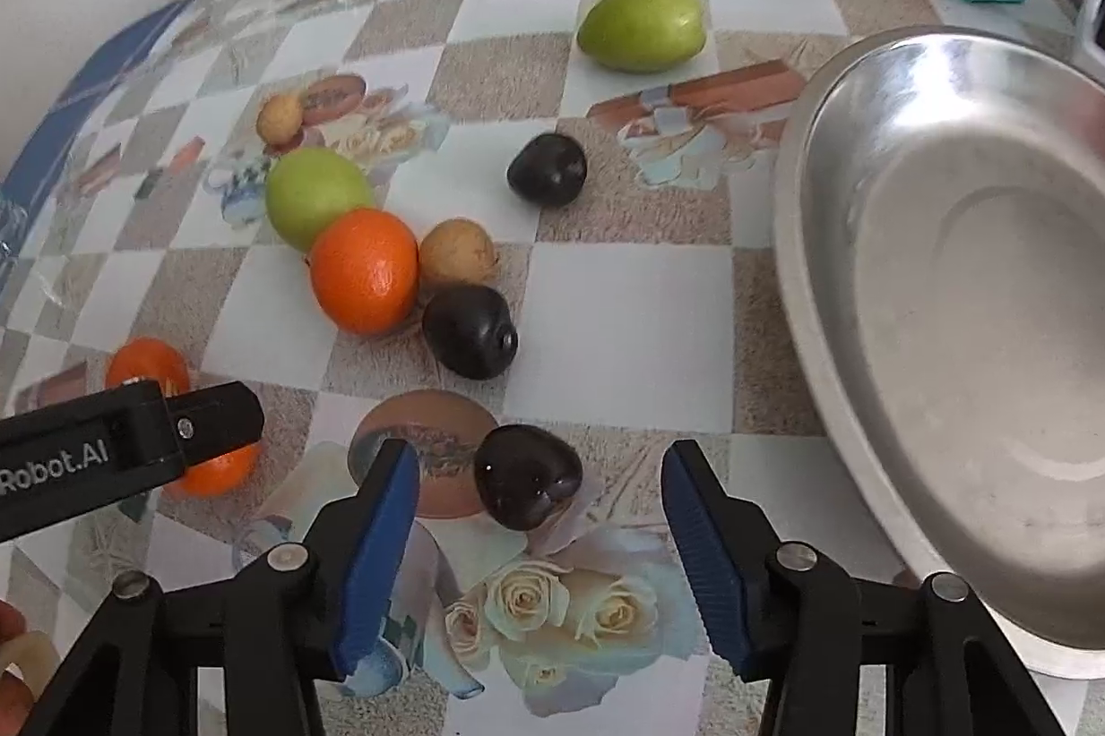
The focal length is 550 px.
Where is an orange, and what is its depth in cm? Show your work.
Location: (366, 255)
Opposite edges: (364, 208), (364, 334)
Span in pixels = 334 − 208 = 126 px
Actual span ≈ 3.9 cm
Depth = focal length × actual span ÷ span in pixels = 550 × 3.9 ÷ 126 = 17.0 cm
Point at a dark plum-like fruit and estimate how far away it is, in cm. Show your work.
Location: (525, 469)
Opposite edges: (486, 437), (557, 508)
Span in pixels = √((557 − 486)² + (508 − 437)²) = 100 px
Actual span ≈ 2.5 cm
Depth = focal length × actual span ÷ span in pixels = 550 × 2.5 ÷ 100 = 13.8 cm
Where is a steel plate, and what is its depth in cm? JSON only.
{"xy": [993, 424], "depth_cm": 11.9}
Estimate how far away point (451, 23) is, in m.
0.262
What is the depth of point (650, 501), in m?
0.137
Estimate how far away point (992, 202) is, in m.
0.150
